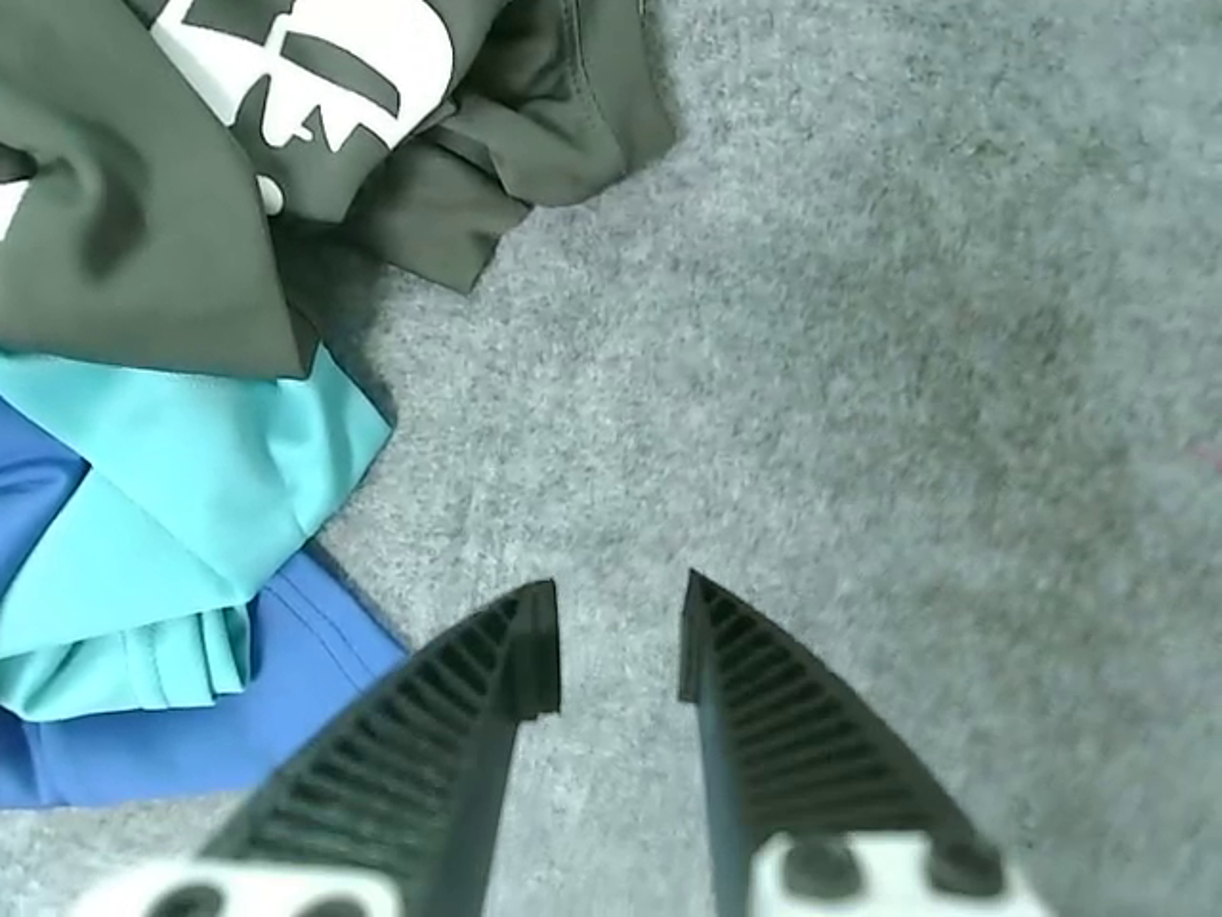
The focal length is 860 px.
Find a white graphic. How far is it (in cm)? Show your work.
Pixel: (396, 37)
Edge pixels: (186, 76), (449, 76)
Size in pixels = 449 - 186 = 263 px
Actual size ≈ 5.6 cm
Distance = focal length × actual size / size in pixels = 860 × 5.6 / 263 = 18.3 cm
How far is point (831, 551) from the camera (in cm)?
24.1
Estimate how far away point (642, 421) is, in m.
0.24
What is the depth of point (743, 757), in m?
0.09
